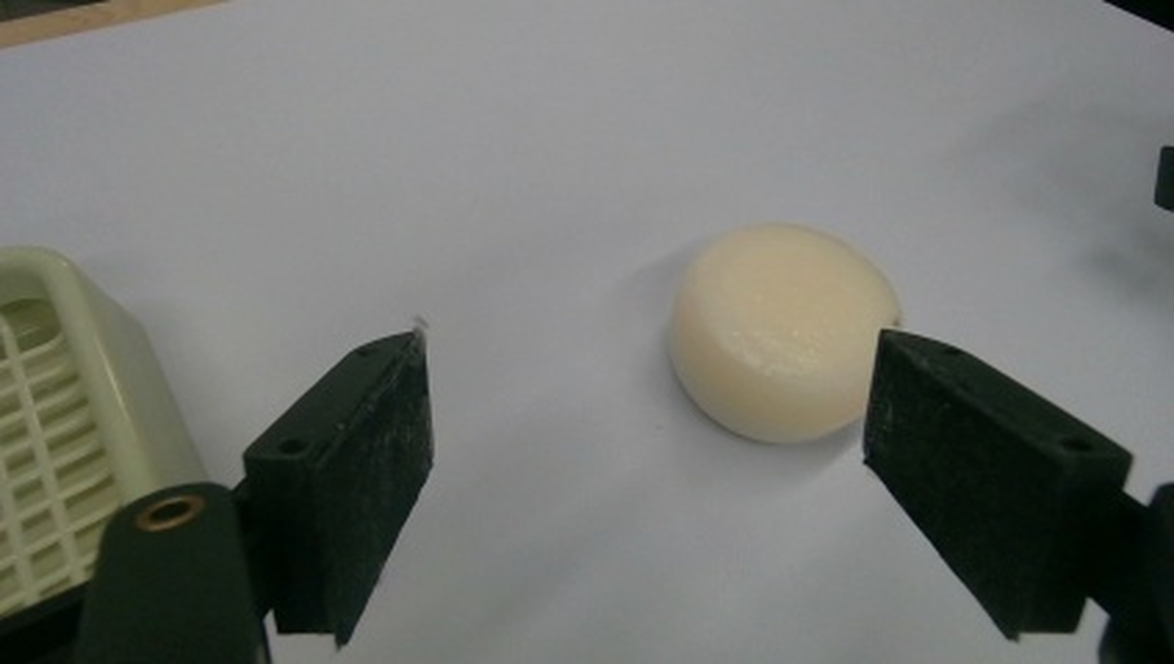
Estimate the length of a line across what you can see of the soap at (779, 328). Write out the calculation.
Real size ~ 6.6 cm
Edges: (736, 434), (818, 234)
Apparent size = sqrt((818 - 736)**2 + (434 - 234)**2) = 216 px
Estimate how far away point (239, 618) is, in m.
0.050
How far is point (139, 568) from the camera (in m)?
0.055
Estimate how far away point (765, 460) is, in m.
0.180
